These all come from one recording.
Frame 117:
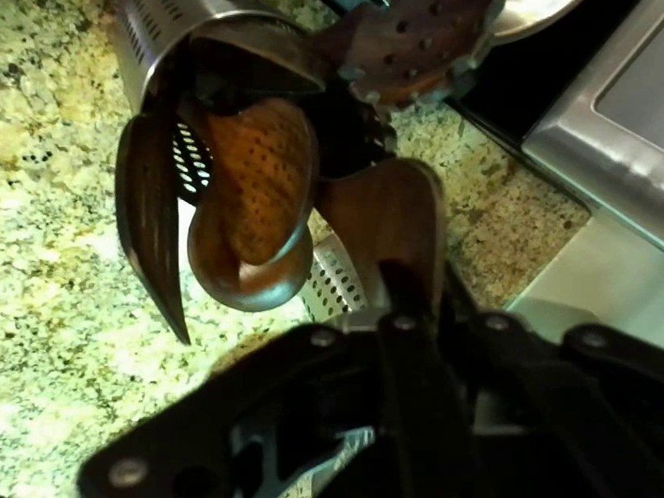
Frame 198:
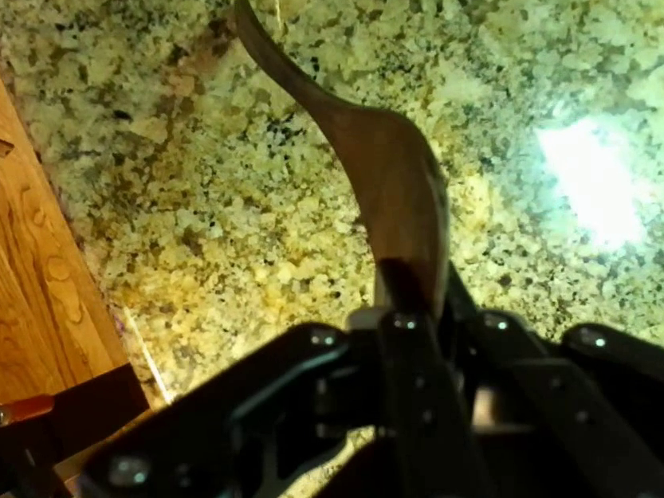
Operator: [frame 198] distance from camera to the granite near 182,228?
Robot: 0.390 meters.
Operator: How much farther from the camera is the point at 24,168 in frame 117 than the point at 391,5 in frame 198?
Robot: 0.079 meters.
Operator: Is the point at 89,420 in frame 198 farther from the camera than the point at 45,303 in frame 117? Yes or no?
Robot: Yes.
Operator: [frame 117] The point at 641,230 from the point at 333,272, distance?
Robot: 0.282 meters.
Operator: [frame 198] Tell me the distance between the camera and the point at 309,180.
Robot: 0.393 meters.
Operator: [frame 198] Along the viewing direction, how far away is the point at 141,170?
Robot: 0.392 meters.
